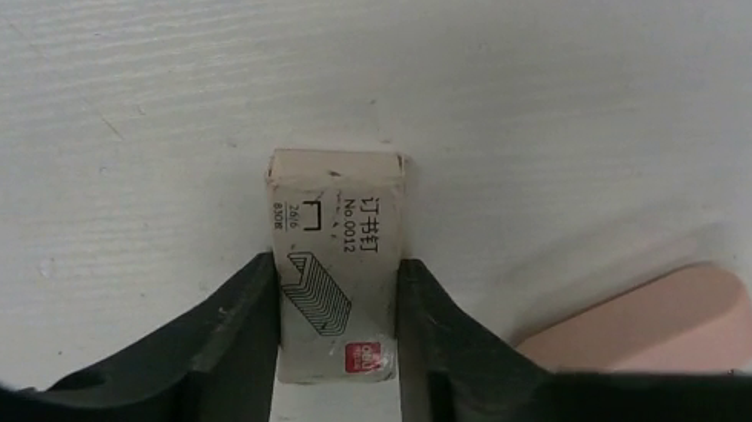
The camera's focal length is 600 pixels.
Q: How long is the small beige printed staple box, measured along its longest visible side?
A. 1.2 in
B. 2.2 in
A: B
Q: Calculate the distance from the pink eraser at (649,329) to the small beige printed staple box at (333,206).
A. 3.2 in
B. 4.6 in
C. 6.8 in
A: A
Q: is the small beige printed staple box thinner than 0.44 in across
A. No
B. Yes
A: A
